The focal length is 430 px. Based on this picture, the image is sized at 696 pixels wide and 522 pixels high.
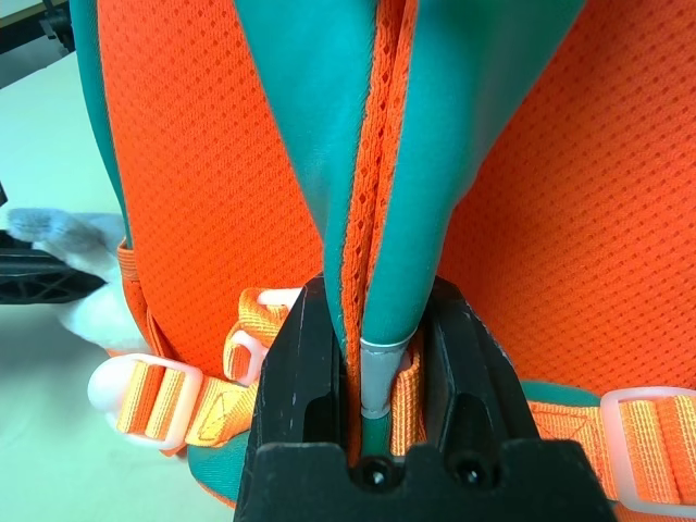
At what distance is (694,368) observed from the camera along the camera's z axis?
0.123m

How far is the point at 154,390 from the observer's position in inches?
5.94

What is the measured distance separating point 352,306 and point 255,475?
0.114 ft

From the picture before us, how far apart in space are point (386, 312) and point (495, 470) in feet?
0.104

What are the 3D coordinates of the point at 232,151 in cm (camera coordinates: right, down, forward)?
(-3.2, -3.1, 12.3)

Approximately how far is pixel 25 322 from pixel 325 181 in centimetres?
32.4

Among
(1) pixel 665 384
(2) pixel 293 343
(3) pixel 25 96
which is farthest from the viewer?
(3) pixel 25 96

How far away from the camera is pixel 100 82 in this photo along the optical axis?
0.129 meters

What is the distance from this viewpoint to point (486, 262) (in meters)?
0.119

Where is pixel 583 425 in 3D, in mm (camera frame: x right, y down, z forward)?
(74, 51, 131)

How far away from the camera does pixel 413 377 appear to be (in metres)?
0.092

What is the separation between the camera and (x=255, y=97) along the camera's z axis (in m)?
0.114

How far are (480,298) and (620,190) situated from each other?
4.5 centimetres

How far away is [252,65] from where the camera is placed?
11.0 centimetres

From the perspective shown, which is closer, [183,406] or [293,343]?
[293,343]

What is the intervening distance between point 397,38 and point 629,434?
0.416ft

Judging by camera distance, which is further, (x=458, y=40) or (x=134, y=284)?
(x=134, y=284)

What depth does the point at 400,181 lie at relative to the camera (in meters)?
0.072

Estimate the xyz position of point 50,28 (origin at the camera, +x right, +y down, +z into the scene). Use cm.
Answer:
(-63.5, -50.5, 92.7)

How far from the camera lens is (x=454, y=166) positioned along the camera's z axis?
0.071 m

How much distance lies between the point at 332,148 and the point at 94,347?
0.272 metres

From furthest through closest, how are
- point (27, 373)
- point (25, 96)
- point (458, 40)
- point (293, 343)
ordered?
point (25, 96)
point (27, 373)
point (293, 343)
point (458, 40)

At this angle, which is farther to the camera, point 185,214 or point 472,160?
point 185,214
